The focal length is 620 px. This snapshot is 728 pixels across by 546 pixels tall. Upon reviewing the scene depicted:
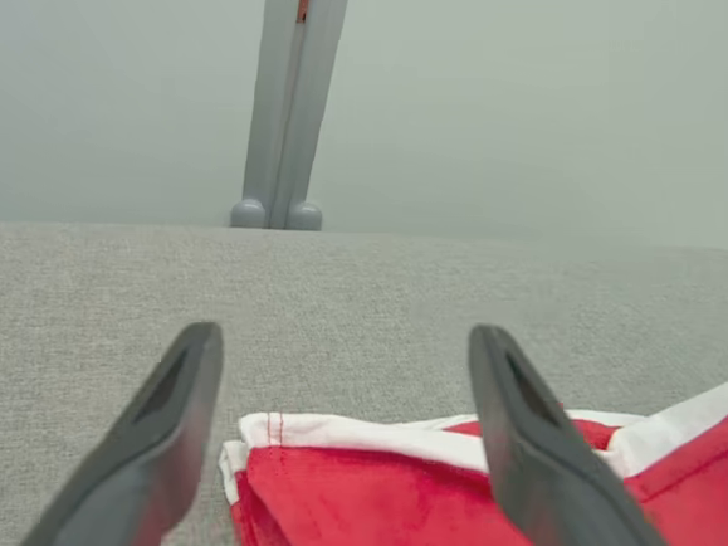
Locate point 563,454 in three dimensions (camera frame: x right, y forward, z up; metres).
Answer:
(0.026, 0.079, -0.023)

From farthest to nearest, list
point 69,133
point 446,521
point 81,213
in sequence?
1. point 81,213
2. point 69,133
3. point 446,521

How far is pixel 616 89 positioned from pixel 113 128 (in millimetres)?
590

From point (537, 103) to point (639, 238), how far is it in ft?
1.023

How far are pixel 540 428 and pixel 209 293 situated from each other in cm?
27.0

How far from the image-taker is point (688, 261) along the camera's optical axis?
1.777ft

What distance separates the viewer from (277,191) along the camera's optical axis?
2.375 feet

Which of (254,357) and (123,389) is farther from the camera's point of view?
(254,357)

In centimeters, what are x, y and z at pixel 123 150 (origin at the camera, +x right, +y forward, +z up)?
(-25.2, 63.8, 13.0)

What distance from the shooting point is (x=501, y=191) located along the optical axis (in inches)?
32.30

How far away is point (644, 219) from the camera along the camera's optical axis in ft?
3.044

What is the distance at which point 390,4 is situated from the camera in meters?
0.638

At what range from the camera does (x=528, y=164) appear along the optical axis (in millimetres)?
807

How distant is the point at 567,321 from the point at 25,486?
0.315 m

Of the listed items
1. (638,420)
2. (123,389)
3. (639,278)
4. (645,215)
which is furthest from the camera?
(645,215)

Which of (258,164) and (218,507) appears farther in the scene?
(258,164)

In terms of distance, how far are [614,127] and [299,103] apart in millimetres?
413

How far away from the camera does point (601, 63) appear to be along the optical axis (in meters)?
0.753

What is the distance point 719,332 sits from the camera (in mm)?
432

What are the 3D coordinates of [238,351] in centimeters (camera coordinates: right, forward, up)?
(-6.1, 29.4, -3.8)

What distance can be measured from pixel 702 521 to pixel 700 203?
2.697ft

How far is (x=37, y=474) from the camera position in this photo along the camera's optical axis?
0.701 feet

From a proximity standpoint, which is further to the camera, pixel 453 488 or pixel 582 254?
pixel 582 254
